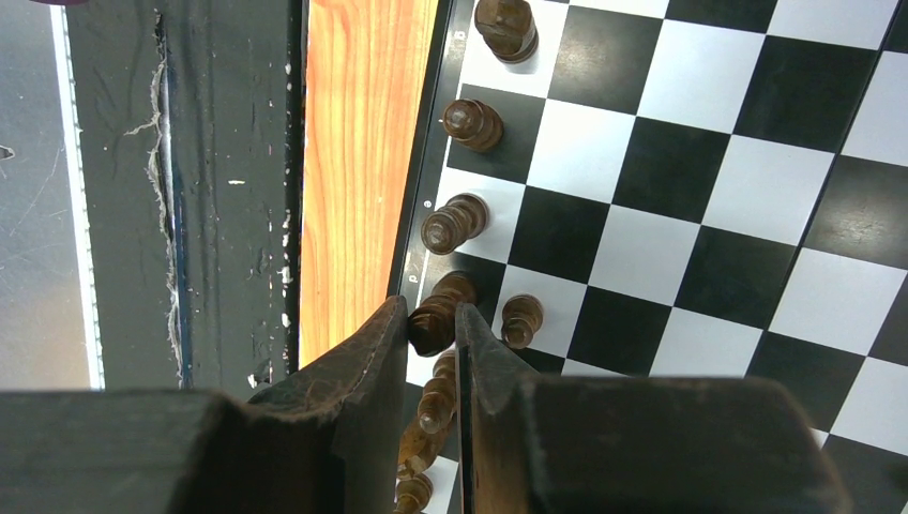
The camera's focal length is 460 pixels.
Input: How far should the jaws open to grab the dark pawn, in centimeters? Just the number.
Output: 1.6
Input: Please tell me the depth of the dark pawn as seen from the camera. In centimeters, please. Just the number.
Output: 17.3
